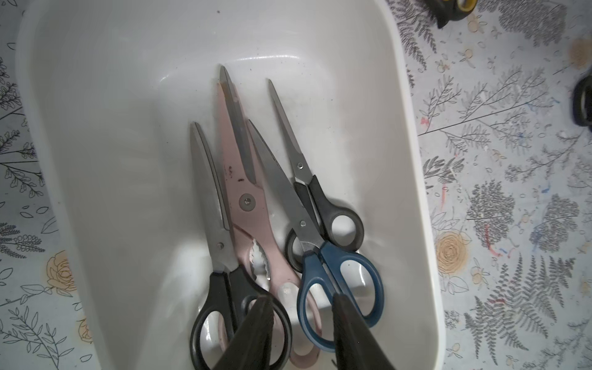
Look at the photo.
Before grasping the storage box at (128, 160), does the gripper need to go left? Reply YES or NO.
YES.
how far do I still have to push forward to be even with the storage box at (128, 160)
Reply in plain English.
0.052 metres from the fingertips.
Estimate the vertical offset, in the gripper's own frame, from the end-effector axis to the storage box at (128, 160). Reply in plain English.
It's 0.046 metres up in the gripper's frame.
